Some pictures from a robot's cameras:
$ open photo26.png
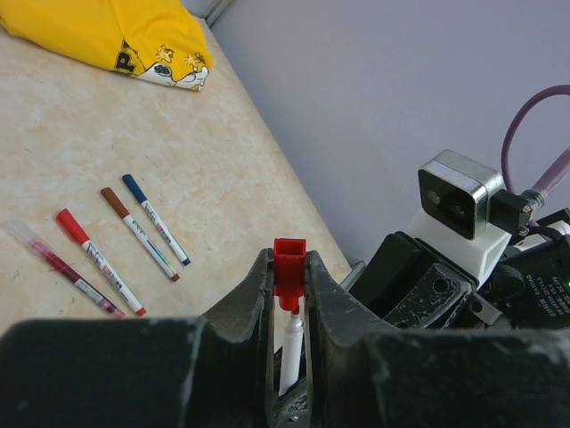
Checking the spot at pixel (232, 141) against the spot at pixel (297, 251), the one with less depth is the spot at pixel (297, 251).
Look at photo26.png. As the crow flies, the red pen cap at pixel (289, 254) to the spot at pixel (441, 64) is 67.8 centimeters.
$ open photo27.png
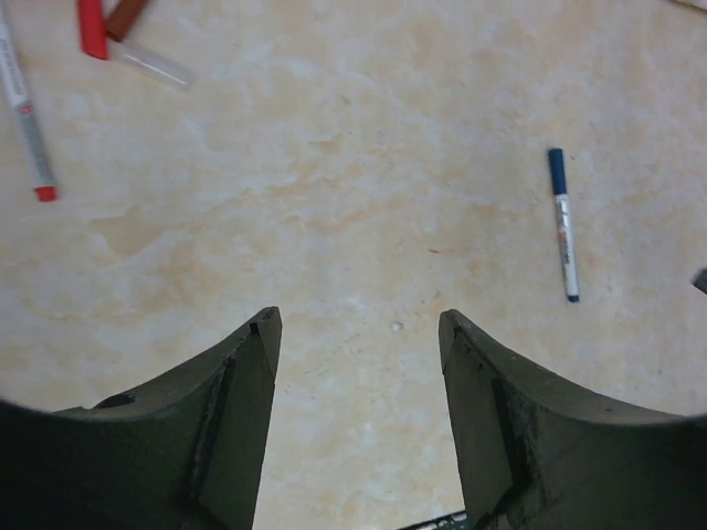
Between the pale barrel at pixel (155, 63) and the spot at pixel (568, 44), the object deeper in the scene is the spot at pixel (568, 44).
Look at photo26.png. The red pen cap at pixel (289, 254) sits 14.3 centimeters from the camera.
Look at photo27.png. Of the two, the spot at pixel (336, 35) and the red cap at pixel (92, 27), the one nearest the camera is the red cap at pixel (92, 27).
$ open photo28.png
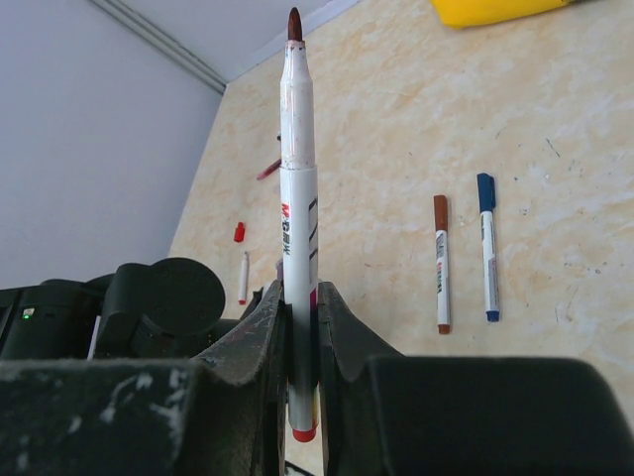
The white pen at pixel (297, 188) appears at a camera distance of 10.2 centimeters.
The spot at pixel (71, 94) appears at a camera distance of 77.6 centimeters.
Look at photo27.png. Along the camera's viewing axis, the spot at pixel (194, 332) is 28.5 centimeters out.
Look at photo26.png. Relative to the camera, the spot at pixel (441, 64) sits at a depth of 67.1 centimeters.
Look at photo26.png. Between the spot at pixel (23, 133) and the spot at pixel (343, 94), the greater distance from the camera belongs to the spot at pixel (343, 94).
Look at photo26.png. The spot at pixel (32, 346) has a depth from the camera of 3.3 centimeters.
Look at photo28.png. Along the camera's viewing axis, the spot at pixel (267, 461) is 7.4 centimeters out.
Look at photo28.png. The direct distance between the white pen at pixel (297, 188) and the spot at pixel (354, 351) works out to 4.3 centimeters.
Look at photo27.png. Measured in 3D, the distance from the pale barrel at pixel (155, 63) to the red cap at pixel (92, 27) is 3.6 centimeters.
